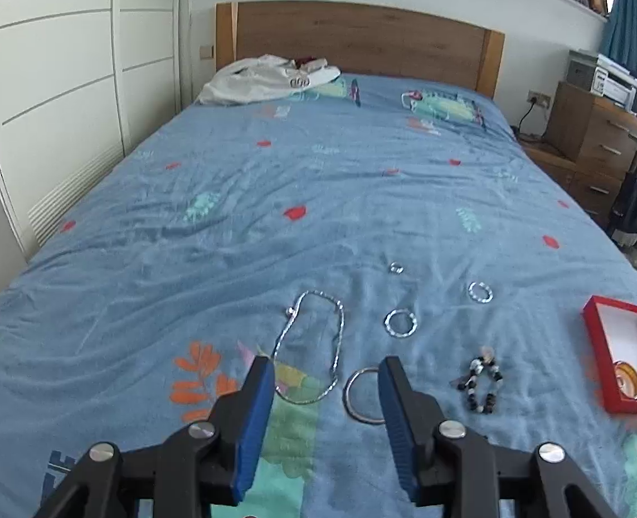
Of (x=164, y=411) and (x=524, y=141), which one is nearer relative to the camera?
(x=164, y=411)

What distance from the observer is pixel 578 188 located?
1.53m

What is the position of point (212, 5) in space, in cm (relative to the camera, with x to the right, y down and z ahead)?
(-60.4, -143.4, 147.0)

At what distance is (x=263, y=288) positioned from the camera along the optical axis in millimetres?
458

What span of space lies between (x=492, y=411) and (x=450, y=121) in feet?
4.14

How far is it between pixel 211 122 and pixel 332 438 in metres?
1.07

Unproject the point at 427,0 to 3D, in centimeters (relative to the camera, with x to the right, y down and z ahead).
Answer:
(56.6, -139.7, 137.9)

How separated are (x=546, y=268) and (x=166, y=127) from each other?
119.8 centimetres

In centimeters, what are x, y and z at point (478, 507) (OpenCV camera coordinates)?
(3.2, 4.9, 4.9)

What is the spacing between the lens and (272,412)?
0.33m

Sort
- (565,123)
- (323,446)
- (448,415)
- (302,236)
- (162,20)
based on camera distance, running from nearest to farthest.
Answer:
(323,446), (448,415), (302,236), (162,20), (565,123)

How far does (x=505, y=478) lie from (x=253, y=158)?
2.743ft

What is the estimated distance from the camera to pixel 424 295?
464 millimetres

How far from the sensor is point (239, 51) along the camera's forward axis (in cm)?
159.7

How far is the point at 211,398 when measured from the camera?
33.7cm

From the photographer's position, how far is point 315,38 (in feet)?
5.05

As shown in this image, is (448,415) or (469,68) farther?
(469,68)

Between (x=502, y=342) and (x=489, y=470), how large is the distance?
0.41 m

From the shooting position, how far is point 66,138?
0.91 m

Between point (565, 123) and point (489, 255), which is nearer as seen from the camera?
point (489, 255)

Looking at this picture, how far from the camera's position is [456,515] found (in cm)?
4.9

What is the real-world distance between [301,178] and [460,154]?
559 mm

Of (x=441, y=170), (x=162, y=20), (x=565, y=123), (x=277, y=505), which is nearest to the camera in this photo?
(x=277, y=505)
